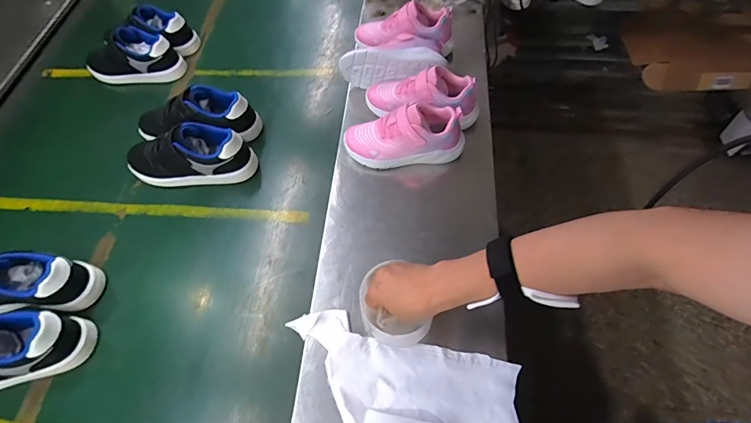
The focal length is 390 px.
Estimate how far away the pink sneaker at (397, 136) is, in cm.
63.6
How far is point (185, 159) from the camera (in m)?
0.639
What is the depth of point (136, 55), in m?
0.786
